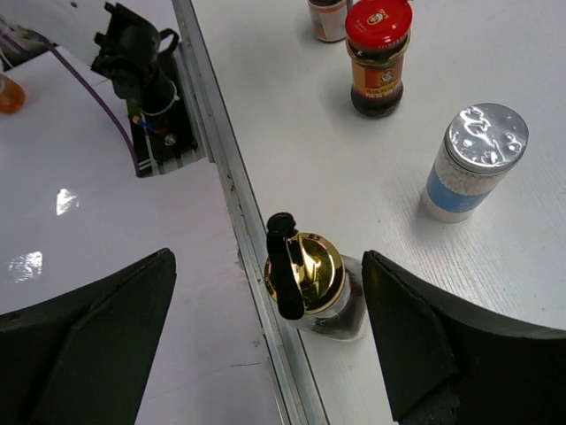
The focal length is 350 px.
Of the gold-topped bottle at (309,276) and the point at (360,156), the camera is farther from the point at (360,156).
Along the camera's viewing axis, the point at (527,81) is 16.6 in out.
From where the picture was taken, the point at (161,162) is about 20.4 in away.
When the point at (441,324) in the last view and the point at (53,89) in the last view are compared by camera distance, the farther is the point at (53,89) in the last view.
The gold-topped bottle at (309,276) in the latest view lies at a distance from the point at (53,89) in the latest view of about 27.7 in.
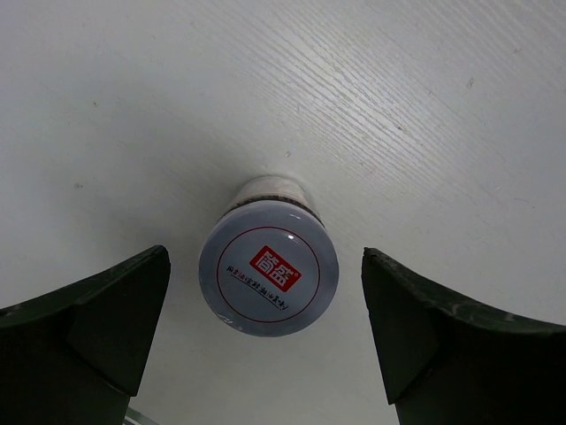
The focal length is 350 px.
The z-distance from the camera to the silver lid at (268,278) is 5.8 in.
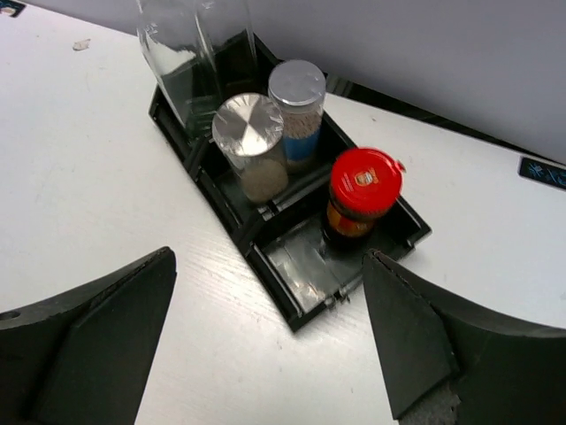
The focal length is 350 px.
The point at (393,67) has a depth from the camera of 19.0 in.
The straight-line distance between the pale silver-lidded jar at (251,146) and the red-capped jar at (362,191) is 4.4 in.
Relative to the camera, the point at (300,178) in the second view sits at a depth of 9.1 in.
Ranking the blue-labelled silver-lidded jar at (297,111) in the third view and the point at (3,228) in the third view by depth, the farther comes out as the point at (3,228) in the third view.
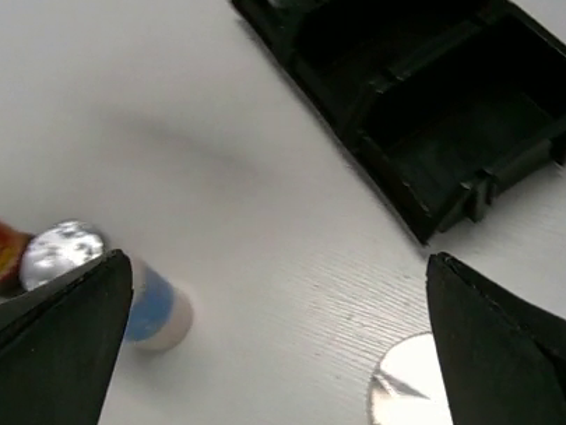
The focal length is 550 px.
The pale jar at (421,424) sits 10.1 in from the camera.
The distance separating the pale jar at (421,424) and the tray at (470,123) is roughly 12.3 in.
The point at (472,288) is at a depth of 4.4 in.
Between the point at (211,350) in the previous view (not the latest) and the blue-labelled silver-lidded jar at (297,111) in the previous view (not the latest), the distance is 11.2 in.
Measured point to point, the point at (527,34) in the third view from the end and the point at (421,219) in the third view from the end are 5.1 in apart.
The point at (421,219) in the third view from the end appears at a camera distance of 9.4 in.
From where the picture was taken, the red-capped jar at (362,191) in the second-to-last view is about 12.5 in away.
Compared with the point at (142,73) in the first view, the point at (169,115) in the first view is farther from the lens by 3.6 in.
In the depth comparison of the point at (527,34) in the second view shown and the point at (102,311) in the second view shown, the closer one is the point at (102,311) in the second view shown.
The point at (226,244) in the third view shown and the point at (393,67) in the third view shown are 13.3 in apart.
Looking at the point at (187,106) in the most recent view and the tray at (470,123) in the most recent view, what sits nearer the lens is the tray at (470,123) in the most recent view.
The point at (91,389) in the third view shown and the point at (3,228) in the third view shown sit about 20.1 in from each other.
